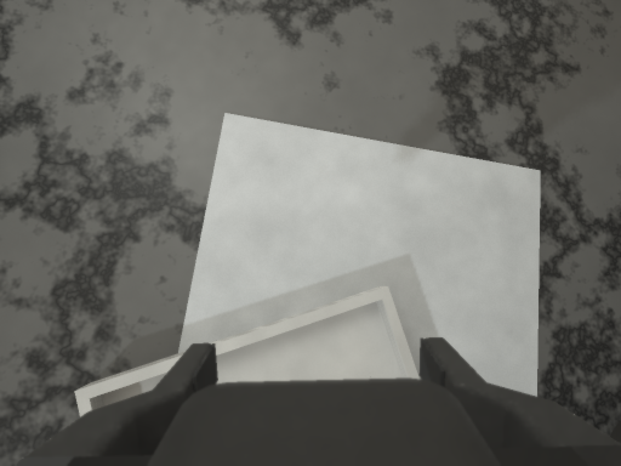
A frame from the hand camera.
Work out how far point (155, 260) is from the camera's viewpoint. Answer in a sentence.
It's about 8.2 in away.
Where along the depth axis is point (11, 259), counting from the camera? Tell me briefly.
Close to 7.9 in.
Estimate depth: point (15, 75). Answer in a sentence.
That's 8.6 in.
Point (506, 316) is how far from the camera? Tell me briefly.
Estimated at 9.0 in.
dist point (11, 259) to point (18, 40)? Tell me briefly.
Approximately 5.5 in.
Depth reading at point (146, 344)? Tell me briefly.
Roughly 7.9 in from the viewpoint.
